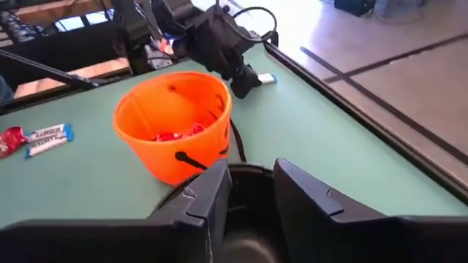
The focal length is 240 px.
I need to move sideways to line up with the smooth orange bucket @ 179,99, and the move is 113 mm left.
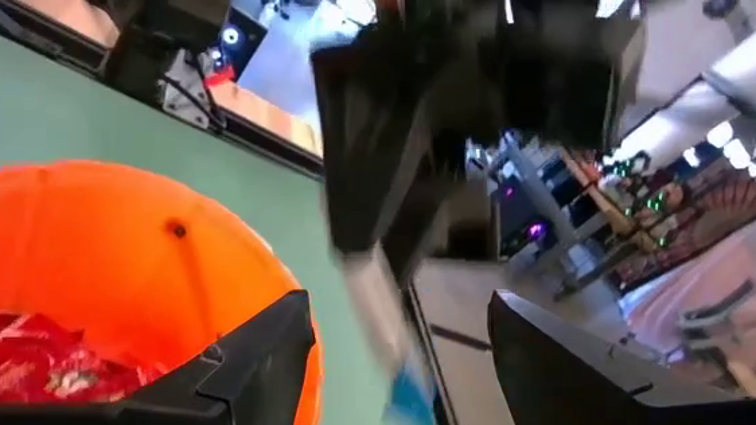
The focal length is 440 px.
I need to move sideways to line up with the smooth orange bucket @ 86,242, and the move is 170 mm left.
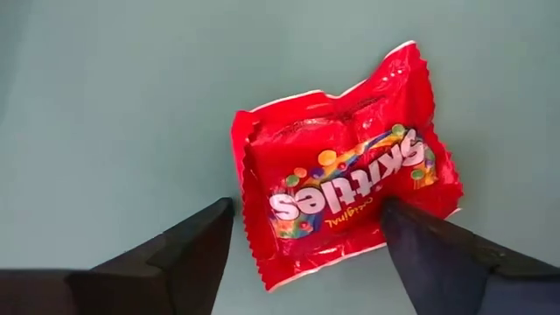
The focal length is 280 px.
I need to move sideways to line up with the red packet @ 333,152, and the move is 7 mm right.
